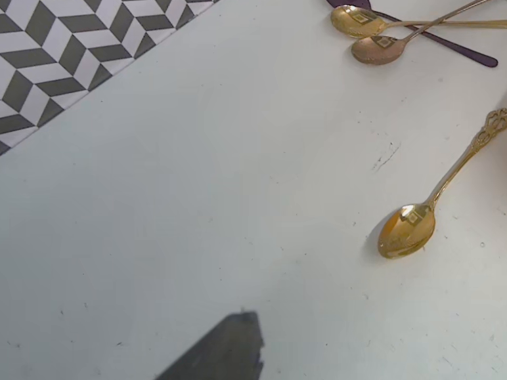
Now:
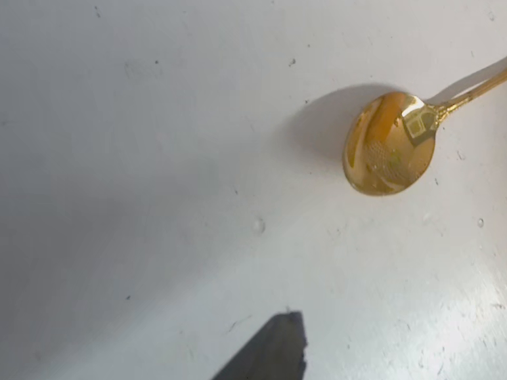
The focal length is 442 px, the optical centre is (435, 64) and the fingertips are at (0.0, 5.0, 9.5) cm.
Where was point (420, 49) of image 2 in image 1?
[412, 179]
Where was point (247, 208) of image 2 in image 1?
[357, 292]
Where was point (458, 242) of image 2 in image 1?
[471, 260]
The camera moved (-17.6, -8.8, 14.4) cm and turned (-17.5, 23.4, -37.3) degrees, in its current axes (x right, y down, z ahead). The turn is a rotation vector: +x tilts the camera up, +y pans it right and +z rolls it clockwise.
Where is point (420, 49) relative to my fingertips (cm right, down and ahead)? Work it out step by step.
In image 1: (412, 179)
Lens distortion: small
Without the rotation = (412, 179) rotated by (17.5, -23.4, 37.3) degrees = (200, -49)
Shift in x = 200 - 420 = -220 px
Pixels from centre = 200 - 435 = -235 px
Depth = (focal length * move right - pixels from centre * move ahead) / shift = (442 * (-17.6) - (-235) * 14.4) / (-220) = (-7779.2 - (-3384)) / (-220) = -4395.2 / (-220) = 20.0 cm
Right of the camera = (x - centre x) * depth / focal length = (420 - 435) * 20.0 / 442 = -0.7 cm
Down from the camera = (y - centre y) * depth / focal length = (49 - 64) * 20.0 / 442 = -0.7 cm
Offset = (right, down, depth) - fingertips = (-0.7, -0.7, 20.0) - (0.0, 5.0, 9.5) = (-0.7, -5.7, 10.5) cm
Between the fingers? no
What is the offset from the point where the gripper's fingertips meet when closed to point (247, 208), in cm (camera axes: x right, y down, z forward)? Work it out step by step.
In image 1: (357, 292)
Lens distortion: small, but non-square pixels can throw off triangulation
Depth by eye: about 15.0 cm
Right of the camera: about -6.4 cm
Down from the camera: about 4.6 cm
Offset = (right, down, depth) - fingertips = (-6.4, 4.6, 15.0) - (0.0, 5.0, 9.5) = (-6.4, -0.4, 5.5) cm
Between the fingers? no
